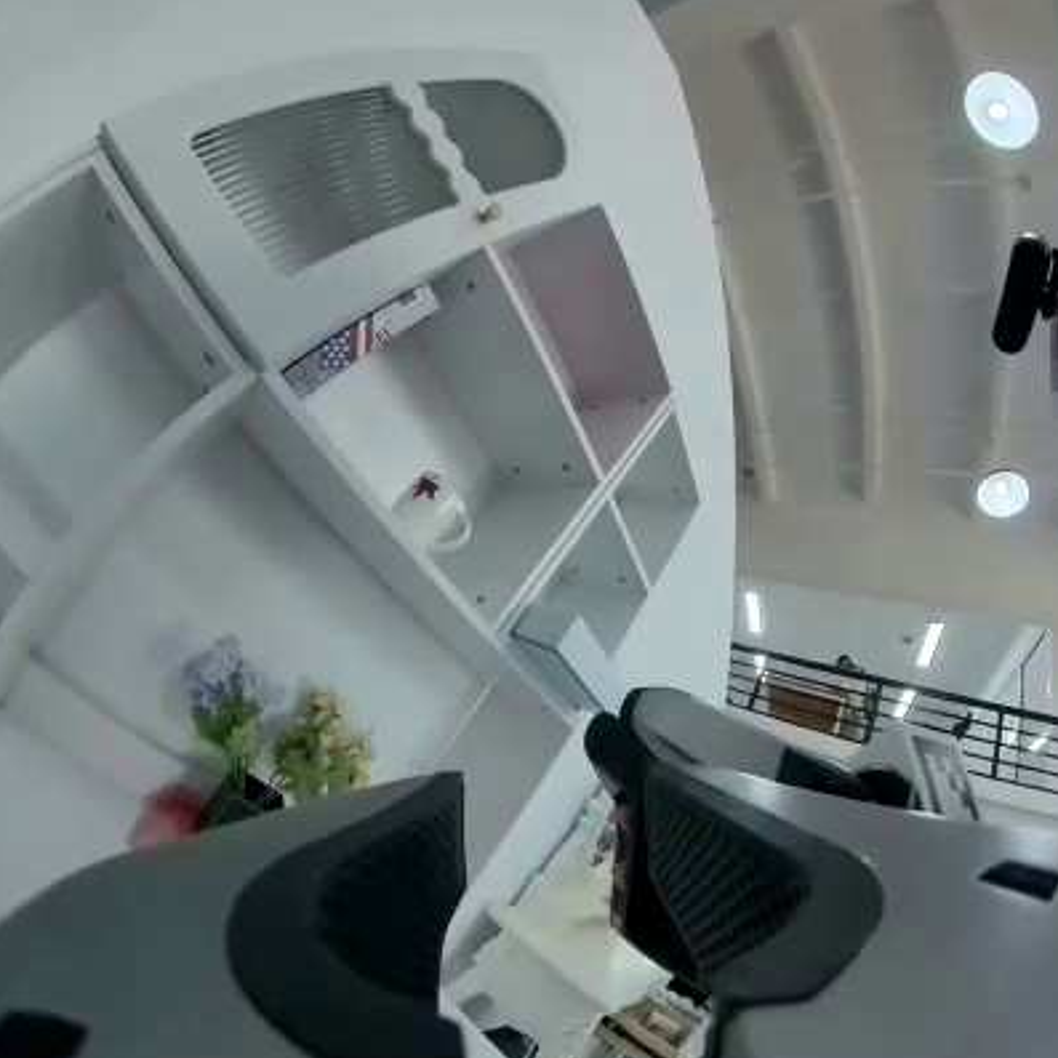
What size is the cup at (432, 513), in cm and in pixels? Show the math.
True size: about 10.3 cm
Edges: (407, 488), (463, 544)
Apparent size = sqrt((463 - 407)^2 + (544 - 488)^2) = 79 px
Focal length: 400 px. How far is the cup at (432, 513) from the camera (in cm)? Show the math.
Depth = focal length * true size / apparent size = 400 * 10.3 / 79 = 52.2 cm
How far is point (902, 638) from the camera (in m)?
5.017
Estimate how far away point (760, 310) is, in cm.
394.9
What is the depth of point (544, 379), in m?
0.560
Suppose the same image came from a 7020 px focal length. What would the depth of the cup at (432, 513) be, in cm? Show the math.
Depth = focal length * true size / apparent size = 7020 * 10.3 / 79 = 915.3 cm
